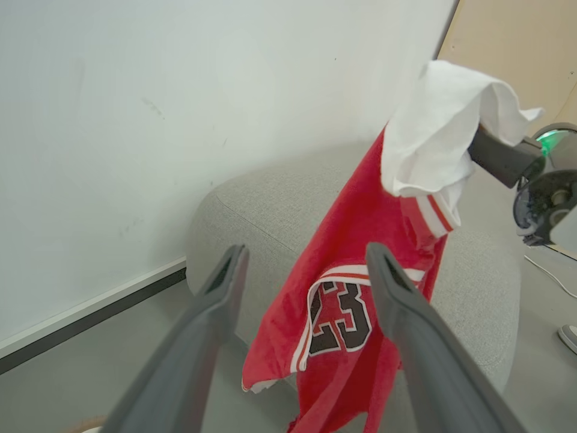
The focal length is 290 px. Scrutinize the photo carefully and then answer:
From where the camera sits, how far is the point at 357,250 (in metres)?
0.219

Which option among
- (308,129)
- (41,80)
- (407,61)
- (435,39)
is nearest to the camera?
(41,80)

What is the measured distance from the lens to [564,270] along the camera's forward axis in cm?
123.4

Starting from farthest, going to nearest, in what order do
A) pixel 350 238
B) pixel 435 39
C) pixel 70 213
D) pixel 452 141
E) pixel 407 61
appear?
pixel 435 39, pixel 407 61, pixel 70 213, pixel 350 238, pixel 452 141

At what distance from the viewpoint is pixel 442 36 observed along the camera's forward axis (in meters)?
1.419

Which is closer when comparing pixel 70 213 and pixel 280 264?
pixel 280 264

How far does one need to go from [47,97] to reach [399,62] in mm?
1186

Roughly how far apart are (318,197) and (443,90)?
0.378 meters

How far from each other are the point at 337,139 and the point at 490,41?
950 mm

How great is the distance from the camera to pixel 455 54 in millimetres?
1406

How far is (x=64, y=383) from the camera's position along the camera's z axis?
0.508m

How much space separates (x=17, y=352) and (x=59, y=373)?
3.06 inches

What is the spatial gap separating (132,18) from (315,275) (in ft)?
1.476

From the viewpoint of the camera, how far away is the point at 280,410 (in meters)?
0.540

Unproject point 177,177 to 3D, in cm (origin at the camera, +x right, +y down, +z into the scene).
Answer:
(-22.8, -7.9, 61.6)

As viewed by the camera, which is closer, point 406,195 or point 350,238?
point 406,195

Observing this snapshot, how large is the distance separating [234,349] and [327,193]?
387 mm

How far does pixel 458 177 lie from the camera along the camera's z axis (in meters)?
0.160

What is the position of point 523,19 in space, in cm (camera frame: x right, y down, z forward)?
(101.7, -85.6, 121.4)

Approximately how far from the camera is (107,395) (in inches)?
19.92

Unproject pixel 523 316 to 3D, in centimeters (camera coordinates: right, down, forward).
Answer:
(79.1, 33.6, 92.2)

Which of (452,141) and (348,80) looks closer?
(452,141)

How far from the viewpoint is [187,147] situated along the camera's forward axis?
0.600 meters
